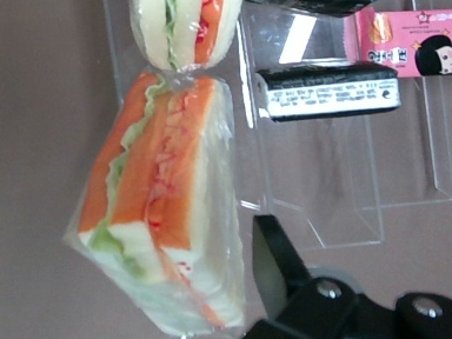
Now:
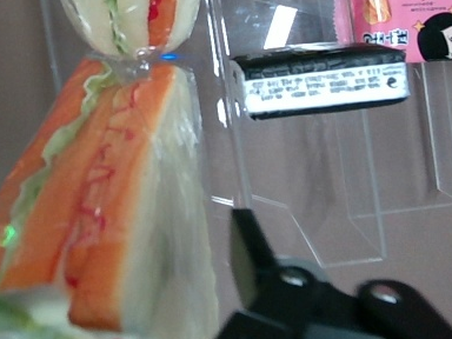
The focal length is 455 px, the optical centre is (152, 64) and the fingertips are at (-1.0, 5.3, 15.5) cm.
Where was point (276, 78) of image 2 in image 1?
[292, 89]
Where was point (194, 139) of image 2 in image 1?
[229, 135]
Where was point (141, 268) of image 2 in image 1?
[199, 217]
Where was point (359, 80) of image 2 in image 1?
[359, 92]
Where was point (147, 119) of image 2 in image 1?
[196, 119]
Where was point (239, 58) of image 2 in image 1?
[263, 71]
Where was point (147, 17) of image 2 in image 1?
[195, 41]
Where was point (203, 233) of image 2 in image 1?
[234, 208]
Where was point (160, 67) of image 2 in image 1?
[203, 80]
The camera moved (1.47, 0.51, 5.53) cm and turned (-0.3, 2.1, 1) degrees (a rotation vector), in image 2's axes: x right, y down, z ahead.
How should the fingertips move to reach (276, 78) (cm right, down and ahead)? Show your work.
Same point in image 1: (292, 89)
Lens distortion: small
Without the rotation = (292, 89) rotated by (0.3, -2.1, -1) degrees = (274, 84)
Parallax in y = 84 - 78 = 6 px, too small to triangulate
Estimated depth ≈ 20.5 cm
Right of the camera = (x - centre x) × depth / focal length = (276 - 152) × 20.5 / 455 = 5.6 cm
Down from the camera = (y - centre y) × depth / focal length = (78 - 64) × 20.5 / 455 = 0.6 cm
Offset = (right, down, depth) - fingertips = (5.6, 0.6, 20.5) - (-1.0, 5.3, 15.5) = (6.6, -4.7, 5.0) cm
Between the fingers? no
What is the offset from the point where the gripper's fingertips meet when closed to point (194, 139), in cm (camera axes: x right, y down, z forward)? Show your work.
Same point in image 1: (229, 135)
Lens distortion: small
Without the rotation = (229, 135) rotated by (0.3, -2.1, -1) degrees = (213, 131)
Parallax in x = 213 - 194 = 19 px
Pixels from centre = 213 - 152 = 61 px
Depth = (focal length × move right - pixels from centre × move ahead) / parallax = (455 × 1.47 - 61 × 5.53) / 19 = (668.85 - 337.33) / 19 = 331.52 / 19 = 17.4 cm
Right of the camera = (x - centre x) × depth / focal length = (194 - 152) × 17.4 / 455 = 1.6 cm
Down from the camera = (y - centre y) × depth / focal length = (139 - 64) × 17.4 / 455 = 2.9 cm
Offset = (right, down, depth) - fingertips = (1.6, 2.9, 17.4) - (-1.0, 5.3, 15.5) = (2.6, -2.4, 1.9) cm
Between the fingers? no
